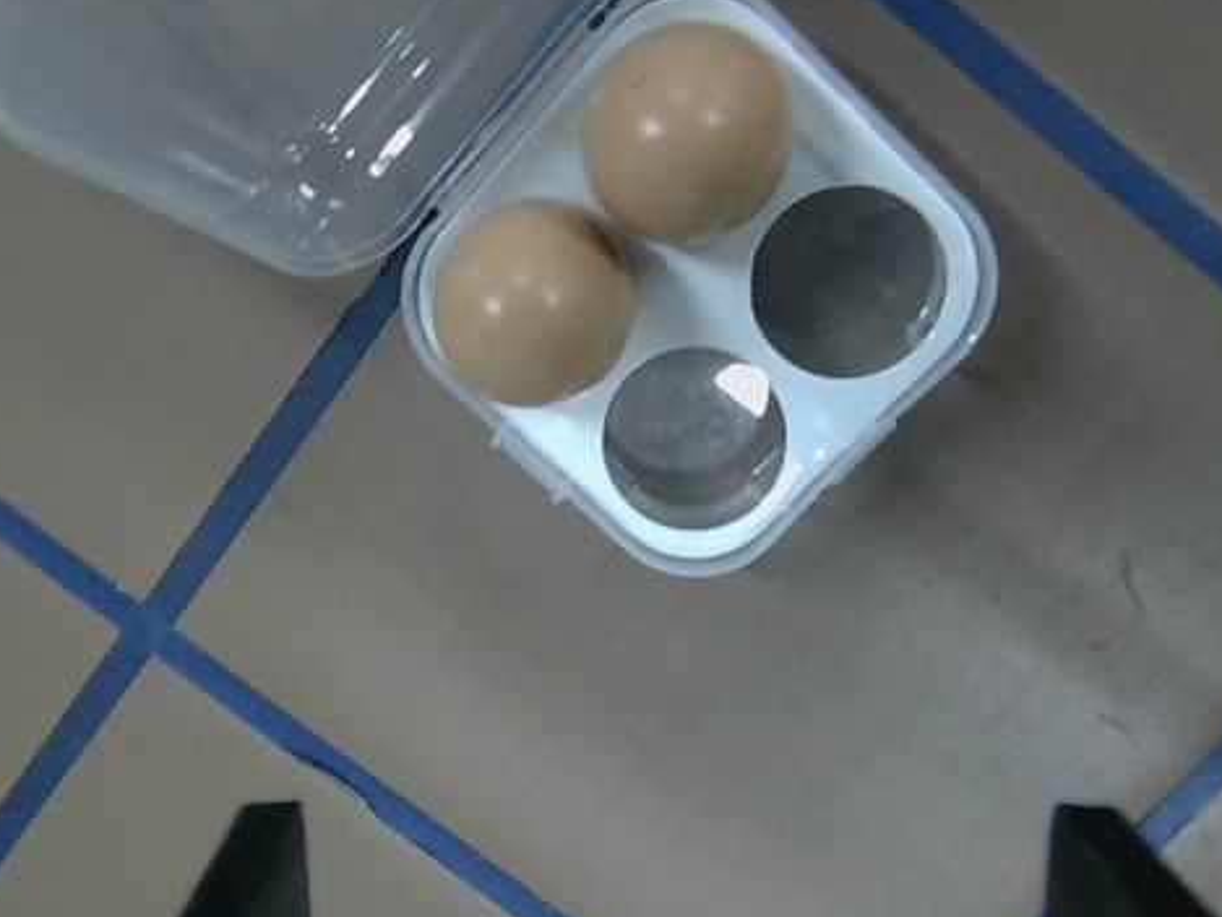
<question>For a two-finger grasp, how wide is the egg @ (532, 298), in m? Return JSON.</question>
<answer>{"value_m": 0.041}</answer>
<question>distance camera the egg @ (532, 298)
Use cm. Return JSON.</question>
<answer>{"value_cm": 23.6}</answer>
